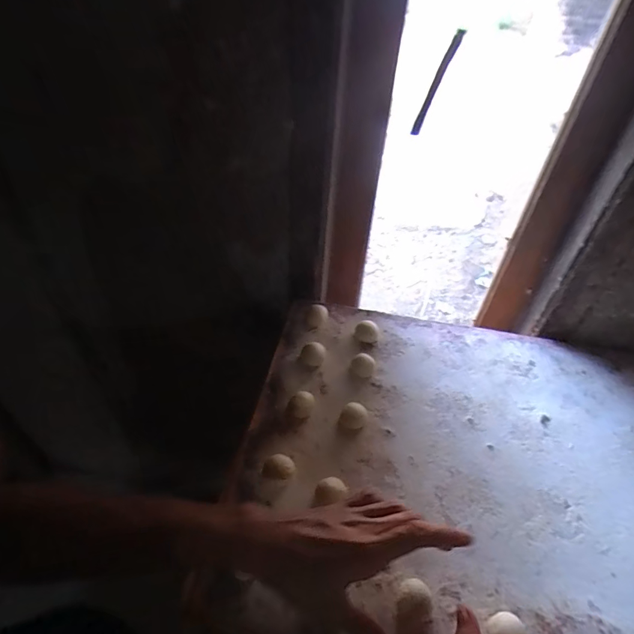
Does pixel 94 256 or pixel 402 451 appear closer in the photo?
pixel 402 451

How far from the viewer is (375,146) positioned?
554 mm

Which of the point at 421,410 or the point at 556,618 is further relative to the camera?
the point at 421,410

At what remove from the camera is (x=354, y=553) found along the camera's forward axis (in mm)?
320

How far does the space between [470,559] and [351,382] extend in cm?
23.1

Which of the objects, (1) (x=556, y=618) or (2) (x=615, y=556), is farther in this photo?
(2) (x=615, y=556)

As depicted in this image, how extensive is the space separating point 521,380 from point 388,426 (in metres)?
0.203

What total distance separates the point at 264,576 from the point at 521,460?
32.4 centimetres

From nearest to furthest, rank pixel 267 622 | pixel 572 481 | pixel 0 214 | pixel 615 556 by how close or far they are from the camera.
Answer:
1. pixel 267 622
2. pixel 615 556
3. pixel 572 481
4. pixel 0 214

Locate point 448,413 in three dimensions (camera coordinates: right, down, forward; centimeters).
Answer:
(16.6, 12.2, 52.7)

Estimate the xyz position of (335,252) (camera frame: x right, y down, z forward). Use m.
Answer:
(0.033, -0.112, 0.727)

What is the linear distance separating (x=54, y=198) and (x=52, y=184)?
37 mm

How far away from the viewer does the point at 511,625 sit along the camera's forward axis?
0.362 meters

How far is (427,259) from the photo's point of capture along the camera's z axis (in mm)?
2472

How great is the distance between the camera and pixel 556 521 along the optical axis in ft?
1.442

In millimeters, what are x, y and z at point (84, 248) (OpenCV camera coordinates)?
(-467, -137, 838)

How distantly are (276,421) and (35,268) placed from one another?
2.263 feet

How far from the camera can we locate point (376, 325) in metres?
0.614

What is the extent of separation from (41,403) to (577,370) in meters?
1.188

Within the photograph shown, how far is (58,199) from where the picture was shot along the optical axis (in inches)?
29.26

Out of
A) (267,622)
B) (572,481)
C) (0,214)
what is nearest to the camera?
(267,622)

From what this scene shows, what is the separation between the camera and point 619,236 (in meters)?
0.510

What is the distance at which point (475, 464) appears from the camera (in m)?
0.480
